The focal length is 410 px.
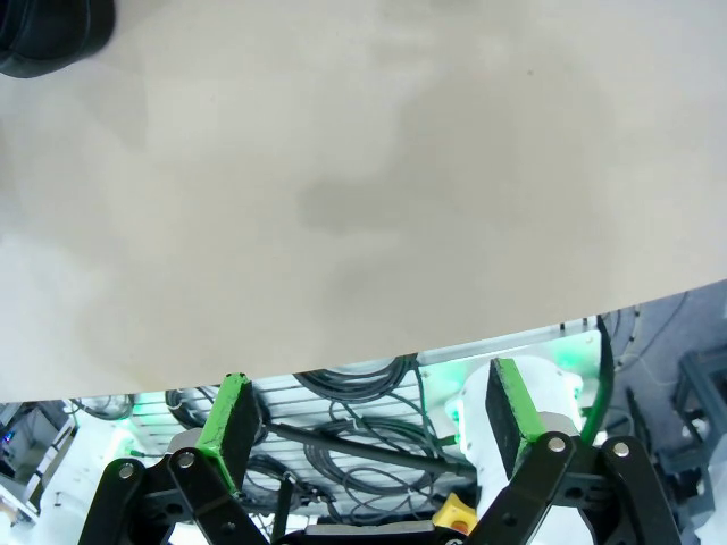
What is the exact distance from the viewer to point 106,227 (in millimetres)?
294

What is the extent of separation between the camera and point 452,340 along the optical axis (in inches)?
12.15

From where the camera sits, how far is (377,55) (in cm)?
20.7

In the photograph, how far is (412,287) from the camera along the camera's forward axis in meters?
0.288

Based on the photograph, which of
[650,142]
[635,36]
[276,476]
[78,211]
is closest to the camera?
[635,36]

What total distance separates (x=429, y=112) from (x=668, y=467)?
235.3 cm

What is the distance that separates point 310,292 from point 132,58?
21.5cm

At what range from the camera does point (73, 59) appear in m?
0.189

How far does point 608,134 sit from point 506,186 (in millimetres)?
75

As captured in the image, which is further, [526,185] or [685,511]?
[685,511]

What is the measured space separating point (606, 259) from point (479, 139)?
0.125m

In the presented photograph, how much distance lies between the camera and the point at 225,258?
0.296 m

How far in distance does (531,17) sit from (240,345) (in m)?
0.326

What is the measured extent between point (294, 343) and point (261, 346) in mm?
32

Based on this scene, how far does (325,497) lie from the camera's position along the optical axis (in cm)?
72.1

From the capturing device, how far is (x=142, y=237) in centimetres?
29.5

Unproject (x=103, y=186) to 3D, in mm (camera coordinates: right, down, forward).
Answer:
(-206, -76, 274)

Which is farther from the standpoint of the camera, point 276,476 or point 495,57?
point 276,476

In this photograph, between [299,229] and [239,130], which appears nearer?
[239,130]

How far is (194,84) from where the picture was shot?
0.226 m

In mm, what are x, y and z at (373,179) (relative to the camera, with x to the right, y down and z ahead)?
(5, -64, 249)

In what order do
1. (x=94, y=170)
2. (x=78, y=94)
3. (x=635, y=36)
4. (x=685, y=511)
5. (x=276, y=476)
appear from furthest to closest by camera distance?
(x=685, y=511) > (x=276, y=476) > (x=94, y=170) > (x=78, y=94) > (x=635, y=36)

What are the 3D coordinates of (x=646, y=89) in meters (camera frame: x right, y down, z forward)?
(0.171, -0.118, 0.188)
